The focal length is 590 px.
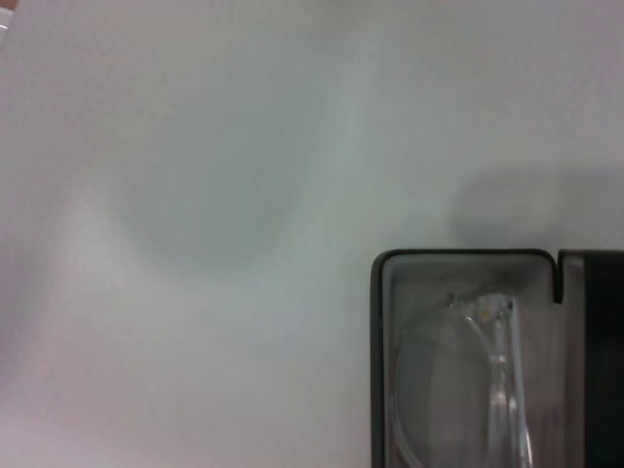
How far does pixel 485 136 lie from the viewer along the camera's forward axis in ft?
0.75

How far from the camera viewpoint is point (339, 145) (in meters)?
0.22

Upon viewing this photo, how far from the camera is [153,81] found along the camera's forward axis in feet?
0.70

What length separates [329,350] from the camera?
0.22 metres

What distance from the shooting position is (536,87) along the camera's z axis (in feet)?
0.76

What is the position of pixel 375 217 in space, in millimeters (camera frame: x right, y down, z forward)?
(22, -7, 222)

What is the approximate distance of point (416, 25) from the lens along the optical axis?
0.741 ft

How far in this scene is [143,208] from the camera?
0.698 feet

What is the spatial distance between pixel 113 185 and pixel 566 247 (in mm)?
171

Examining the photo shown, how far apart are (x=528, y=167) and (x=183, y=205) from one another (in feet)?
0.43

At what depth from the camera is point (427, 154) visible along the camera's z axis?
22.5 cm

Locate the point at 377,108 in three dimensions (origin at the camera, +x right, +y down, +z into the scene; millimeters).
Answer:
(22, -48, 223)

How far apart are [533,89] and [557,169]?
0.106ft

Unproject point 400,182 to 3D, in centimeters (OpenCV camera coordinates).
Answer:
(3.1, -2.0, 22.4)

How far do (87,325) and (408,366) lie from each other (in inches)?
4.53

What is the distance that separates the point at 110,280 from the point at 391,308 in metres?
0.10

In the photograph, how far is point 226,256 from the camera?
0.708ft

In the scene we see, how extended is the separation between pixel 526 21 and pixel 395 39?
0.172ft
